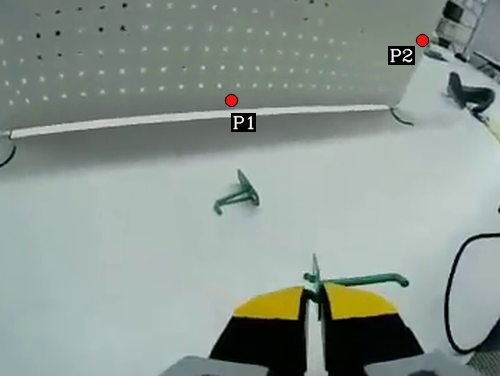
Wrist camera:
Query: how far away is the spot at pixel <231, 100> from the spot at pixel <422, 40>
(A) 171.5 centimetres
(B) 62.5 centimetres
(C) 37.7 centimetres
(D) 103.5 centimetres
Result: (C) 37.7 centimetres
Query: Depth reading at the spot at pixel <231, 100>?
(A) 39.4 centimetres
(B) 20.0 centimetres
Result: (A) 39.4 centimetres
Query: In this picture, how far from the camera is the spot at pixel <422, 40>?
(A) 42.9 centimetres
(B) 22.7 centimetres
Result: (A) 42.9 centimetres
